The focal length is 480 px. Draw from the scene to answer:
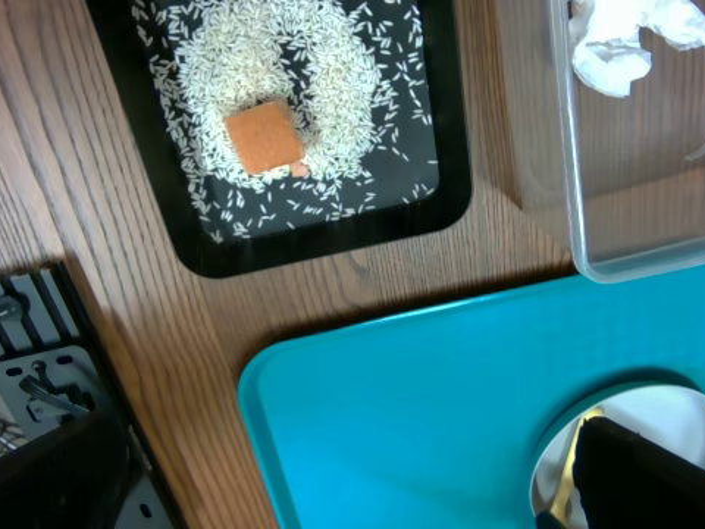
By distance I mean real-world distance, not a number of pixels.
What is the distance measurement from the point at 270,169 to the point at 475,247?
0.524 ft

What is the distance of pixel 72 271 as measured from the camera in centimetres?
32.7

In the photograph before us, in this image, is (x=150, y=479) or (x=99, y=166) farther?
(x=150, y=479)

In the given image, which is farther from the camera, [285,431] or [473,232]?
[285,431]

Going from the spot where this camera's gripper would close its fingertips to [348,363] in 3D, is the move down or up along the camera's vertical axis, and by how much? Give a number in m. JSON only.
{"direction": "down", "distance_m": 0.044}

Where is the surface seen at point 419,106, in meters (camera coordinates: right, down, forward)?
(0.043, -0.102, 0.308)

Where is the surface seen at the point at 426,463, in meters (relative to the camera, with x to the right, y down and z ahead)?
(0.065, 0.175, 0.418)

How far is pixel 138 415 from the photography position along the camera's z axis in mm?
373

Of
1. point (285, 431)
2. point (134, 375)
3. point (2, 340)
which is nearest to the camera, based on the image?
point (2, 340)

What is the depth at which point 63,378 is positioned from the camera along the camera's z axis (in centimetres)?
32.8

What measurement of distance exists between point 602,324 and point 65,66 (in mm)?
423

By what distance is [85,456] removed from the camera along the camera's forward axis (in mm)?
82

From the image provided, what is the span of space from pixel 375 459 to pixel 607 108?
12.85 inches

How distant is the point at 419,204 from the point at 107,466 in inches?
10.66

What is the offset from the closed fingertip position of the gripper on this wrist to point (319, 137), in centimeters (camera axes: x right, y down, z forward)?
(-2.0, -11.6, 21.3)

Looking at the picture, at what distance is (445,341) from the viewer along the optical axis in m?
0.376

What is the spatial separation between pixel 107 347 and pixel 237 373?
96 millimetres

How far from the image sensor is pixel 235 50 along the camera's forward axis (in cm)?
28.4

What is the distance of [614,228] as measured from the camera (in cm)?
35.7

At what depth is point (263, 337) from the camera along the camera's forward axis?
0.360 meters

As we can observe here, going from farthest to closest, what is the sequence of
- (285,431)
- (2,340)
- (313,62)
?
(285,431)
(2,340)
(313,62)

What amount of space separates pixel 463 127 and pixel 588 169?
10.5 cm

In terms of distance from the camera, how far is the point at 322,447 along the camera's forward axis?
0.400 m

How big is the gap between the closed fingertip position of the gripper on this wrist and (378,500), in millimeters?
378

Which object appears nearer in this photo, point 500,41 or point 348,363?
point 500,41

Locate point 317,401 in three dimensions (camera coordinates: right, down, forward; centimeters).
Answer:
(-2.8, 11.0, 38.3)

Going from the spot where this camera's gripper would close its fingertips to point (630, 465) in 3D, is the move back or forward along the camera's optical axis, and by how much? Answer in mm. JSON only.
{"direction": "back", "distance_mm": 17}
